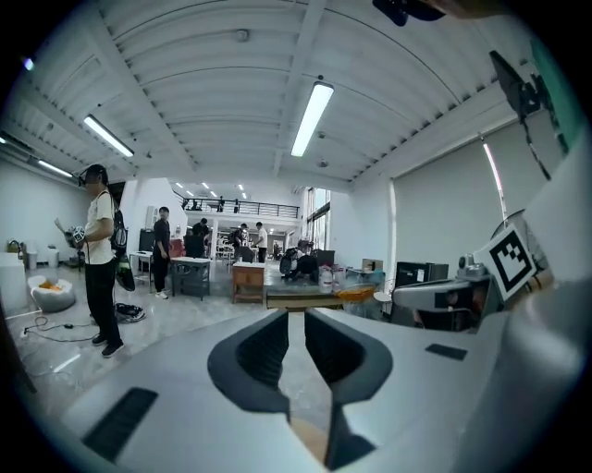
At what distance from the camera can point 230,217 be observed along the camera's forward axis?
6.410 m

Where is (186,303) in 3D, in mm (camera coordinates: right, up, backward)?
(-2086, -1305, -2133)

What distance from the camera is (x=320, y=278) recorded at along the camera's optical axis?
10.841ft

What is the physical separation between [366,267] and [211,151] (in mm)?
4092

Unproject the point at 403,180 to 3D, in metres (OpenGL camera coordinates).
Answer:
(2.091, 1.067, -2.175)

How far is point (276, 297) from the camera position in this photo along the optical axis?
9.043 ft

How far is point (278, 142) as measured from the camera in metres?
2.058

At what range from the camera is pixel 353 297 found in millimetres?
1755

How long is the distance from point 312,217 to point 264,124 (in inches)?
204.87

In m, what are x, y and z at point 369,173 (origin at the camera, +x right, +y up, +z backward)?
(1.660, 1.400, -2.732)

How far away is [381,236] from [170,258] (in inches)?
176.23

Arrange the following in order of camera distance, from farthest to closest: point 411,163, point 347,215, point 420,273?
point 347,215 → point 411,163 → point 420,273

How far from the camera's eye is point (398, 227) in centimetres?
233.5

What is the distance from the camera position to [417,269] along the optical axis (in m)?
1.056

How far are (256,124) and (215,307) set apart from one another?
3254mm

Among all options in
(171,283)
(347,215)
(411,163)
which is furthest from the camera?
(347,215)

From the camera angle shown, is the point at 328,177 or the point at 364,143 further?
the point at 328,177

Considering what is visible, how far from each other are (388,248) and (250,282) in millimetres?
2769

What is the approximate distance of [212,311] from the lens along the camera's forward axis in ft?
6.712

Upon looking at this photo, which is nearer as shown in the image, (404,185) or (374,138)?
(374,138)

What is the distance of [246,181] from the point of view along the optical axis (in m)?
3.204

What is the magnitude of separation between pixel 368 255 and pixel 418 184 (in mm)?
1722

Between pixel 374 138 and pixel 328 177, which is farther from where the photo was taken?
pixel 328 177
